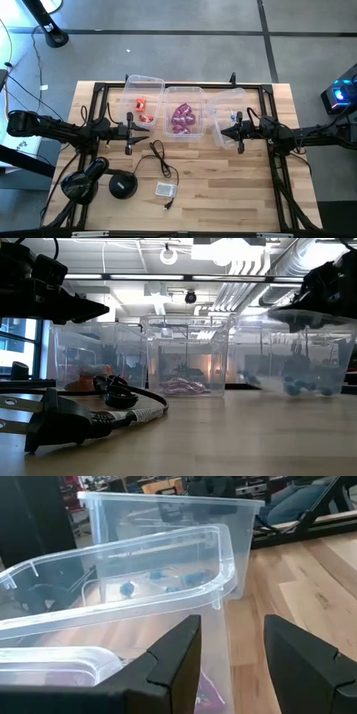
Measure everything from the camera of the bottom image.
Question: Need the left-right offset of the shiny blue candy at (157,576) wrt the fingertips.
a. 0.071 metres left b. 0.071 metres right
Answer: a

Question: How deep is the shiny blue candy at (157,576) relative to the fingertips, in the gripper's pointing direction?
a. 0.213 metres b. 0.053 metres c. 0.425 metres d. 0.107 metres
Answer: a

